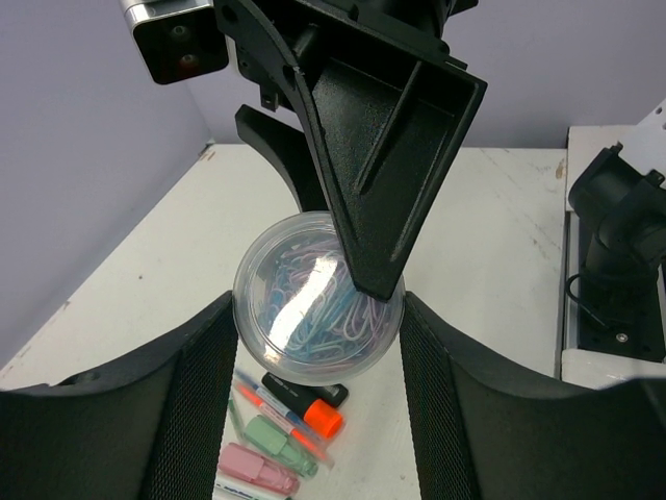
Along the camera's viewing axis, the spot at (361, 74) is 14 cm out.
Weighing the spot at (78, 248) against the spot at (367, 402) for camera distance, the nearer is the spot at (367, 402).
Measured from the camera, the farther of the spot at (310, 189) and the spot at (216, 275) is the spot at (216, 275).
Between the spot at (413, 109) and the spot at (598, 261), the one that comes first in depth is the spot at (413, 109).
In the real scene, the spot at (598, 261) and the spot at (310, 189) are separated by 34 cm, point to point.
